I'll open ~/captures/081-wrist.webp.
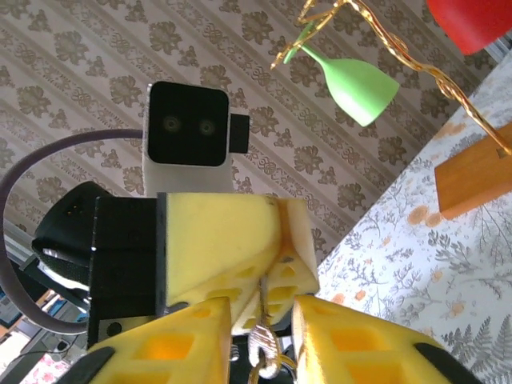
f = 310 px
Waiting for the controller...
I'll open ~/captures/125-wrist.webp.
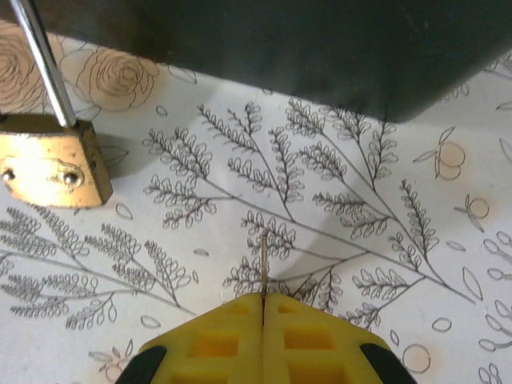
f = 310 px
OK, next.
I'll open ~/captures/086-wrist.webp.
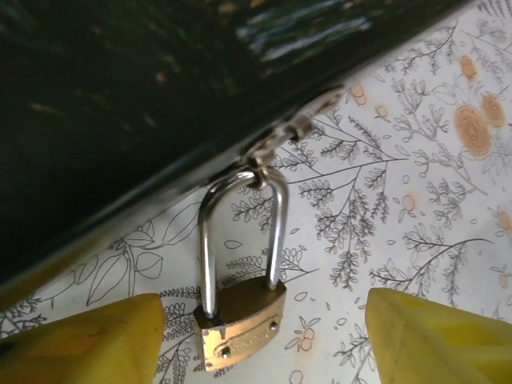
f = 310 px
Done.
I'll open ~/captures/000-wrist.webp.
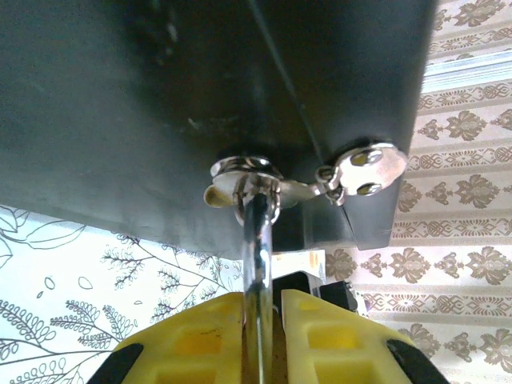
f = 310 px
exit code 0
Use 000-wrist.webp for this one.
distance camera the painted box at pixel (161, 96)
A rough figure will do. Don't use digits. fifty-three millimetres
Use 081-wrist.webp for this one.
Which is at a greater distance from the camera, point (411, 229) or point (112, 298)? point (411, 229)
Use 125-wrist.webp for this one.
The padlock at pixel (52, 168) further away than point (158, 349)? yes
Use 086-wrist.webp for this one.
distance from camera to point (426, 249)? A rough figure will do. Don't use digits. one hundred seventy-one millimetres
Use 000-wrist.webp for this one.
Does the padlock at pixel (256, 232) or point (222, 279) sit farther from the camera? point (222, 279)
